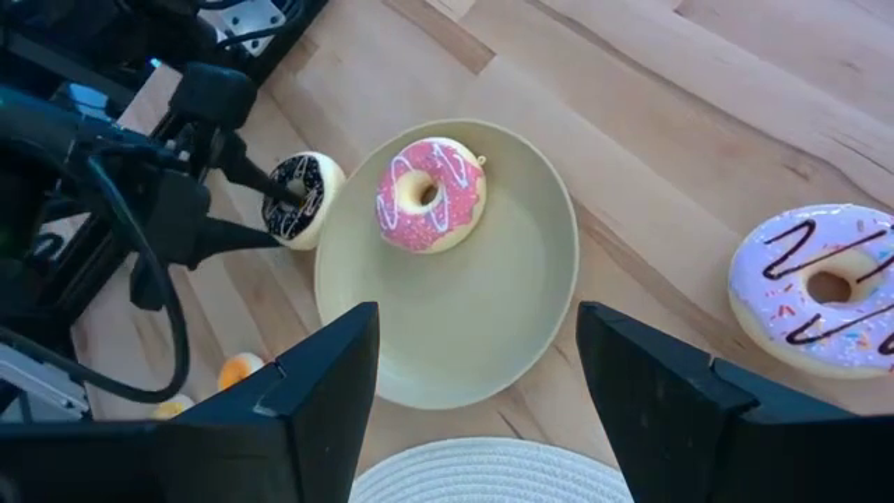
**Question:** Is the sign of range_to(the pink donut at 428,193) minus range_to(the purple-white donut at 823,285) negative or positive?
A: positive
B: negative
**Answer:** A

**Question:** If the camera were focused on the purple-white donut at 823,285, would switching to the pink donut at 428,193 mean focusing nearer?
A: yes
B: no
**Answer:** B

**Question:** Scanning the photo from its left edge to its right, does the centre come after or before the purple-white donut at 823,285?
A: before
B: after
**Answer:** A

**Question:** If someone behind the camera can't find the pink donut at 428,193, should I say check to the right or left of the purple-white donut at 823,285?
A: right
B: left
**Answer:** B

